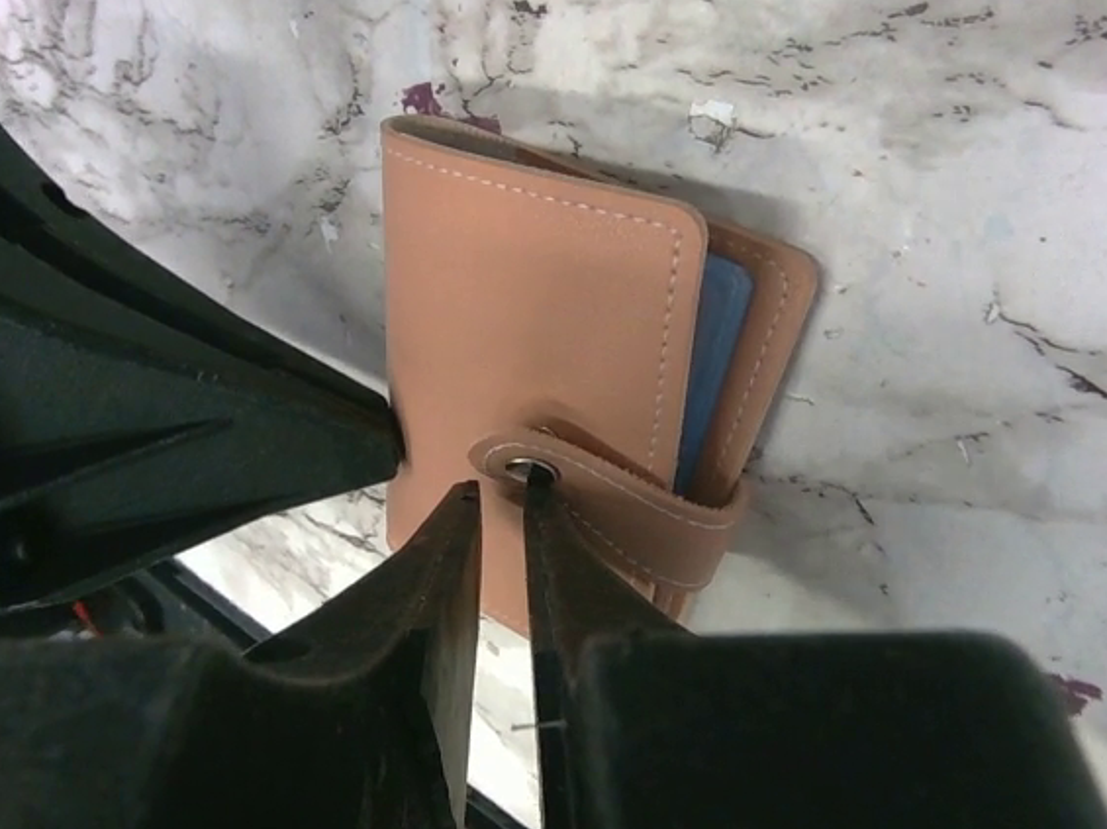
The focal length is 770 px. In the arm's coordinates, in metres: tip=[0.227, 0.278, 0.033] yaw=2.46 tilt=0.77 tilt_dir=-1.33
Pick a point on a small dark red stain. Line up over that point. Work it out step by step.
Small dark red stain: pixel (1078, 690)
Where the gripper would land: (510, 496)
Error right in the image ≈ 0.096 m
Error up in the image ≈ -0.011 m
Image right, in the arm's axes = (cos(yaw), sin(yaw)) = (cos(2.46), sin(2.46)) = (-0.777, 0.630)
Image up, in the arm's axes = (-sin(yaw), cos(yaw)) = (-0.630, -0.777)
Move = error right * image right + error up * image up = 0.096 * (-0.777, 0.630) + (-0.011) * (-0.630, -0.777) = (-0.068, 0.069) m
New position = tip + move = (0.227, 0.278) + (-0.068, 0.069) = (0.159, 0.347) m
Distance to move = sqrt((-0.068)^2 + 0.069^2) = 0.097 m
Already lined up (within 0.02 m)? 0.097 >= 0.02, so no
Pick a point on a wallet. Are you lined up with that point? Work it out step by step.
Wallet: pixel (547, 279)
Where the gripper would land: (510, 496)
Error right in the image ≈ 0.010 m
Error up in the image ≈ 0.046 m
Image right, in the arm's axes = (cos(yaw), sin(yaw)) = (cos(2.46), sin(2.46)) = (-0.777, 0.630)
Image up, in the arm's axes = (-sin(yaw), cos(yaw)) = (-0.630, -0.777)
Move = error right * image right + error up * image up = 0.010 * (-0.777, 0.630) + 0.046 * (-0.630, -0.777) = (-0.037, -0.029) m
New position = tip + move = (0.227, 0.278) + (-0.037, -0.029) = (0.190, 0.249) m
Distance to move = sqrt((-0.037)^2 + (-0.029)^2) = 0.047 m
Lined up (within 0.02 m)? 0.047 >= 0.02, so no
